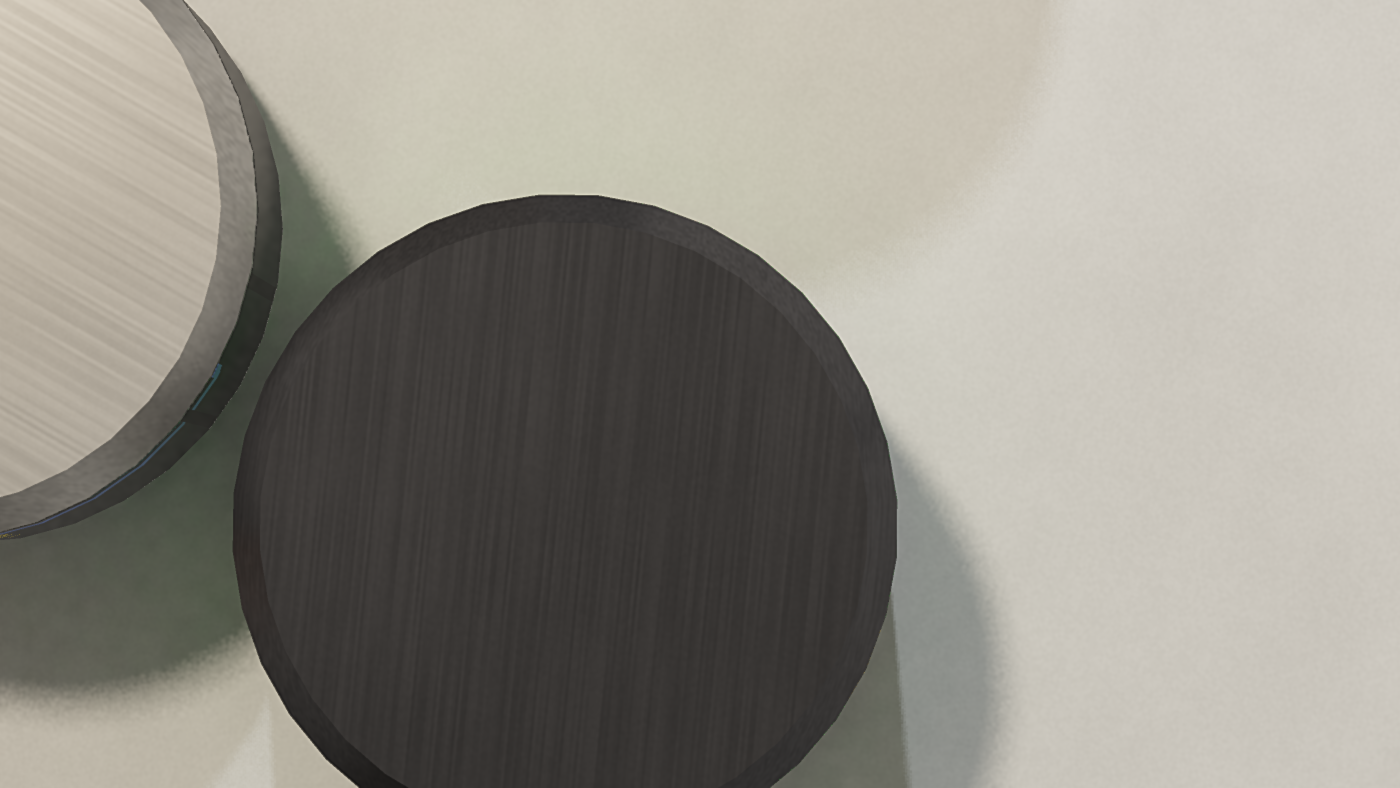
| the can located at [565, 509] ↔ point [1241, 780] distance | 4.1 inches |
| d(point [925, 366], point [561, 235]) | 2.4 inches |
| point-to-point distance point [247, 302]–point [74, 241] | 0.9 inches |
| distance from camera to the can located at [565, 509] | 16.3 inches |
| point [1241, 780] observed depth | 17.6 inches |
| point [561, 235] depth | 16.4 inches |
